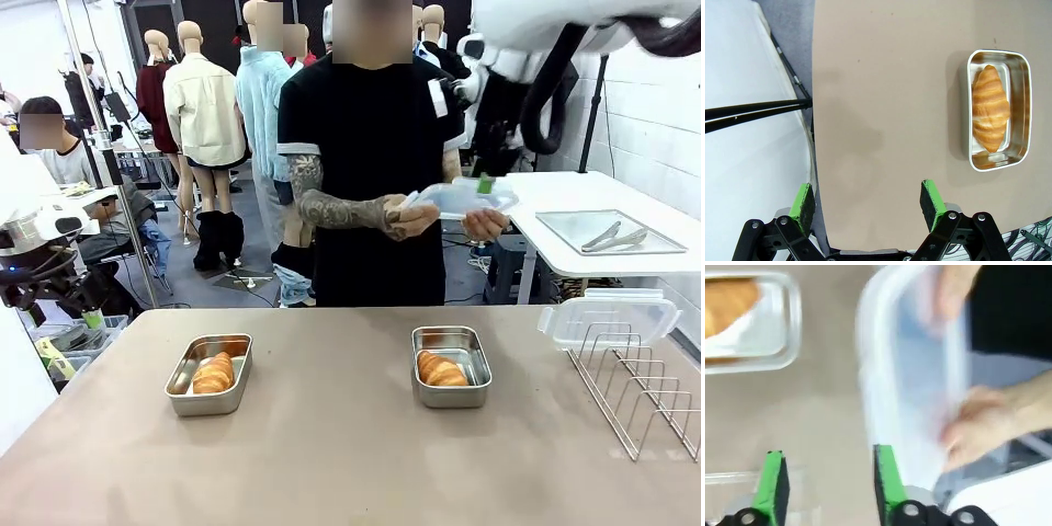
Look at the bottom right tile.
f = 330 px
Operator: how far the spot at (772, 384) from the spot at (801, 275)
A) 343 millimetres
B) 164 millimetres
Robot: B
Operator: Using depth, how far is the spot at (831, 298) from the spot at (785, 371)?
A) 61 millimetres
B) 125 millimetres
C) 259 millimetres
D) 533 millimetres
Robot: B
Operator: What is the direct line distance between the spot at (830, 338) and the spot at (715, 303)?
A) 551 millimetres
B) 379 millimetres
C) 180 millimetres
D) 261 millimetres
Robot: C
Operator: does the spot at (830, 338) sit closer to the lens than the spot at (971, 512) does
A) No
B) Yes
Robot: A
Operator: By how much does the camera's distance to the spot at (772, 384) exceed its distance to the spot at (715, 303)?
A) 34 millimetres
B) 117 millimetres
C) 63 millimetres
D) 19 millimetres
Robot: B
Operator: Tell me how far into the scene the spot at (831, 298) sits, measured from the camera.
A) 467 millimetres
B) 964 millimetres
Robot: A
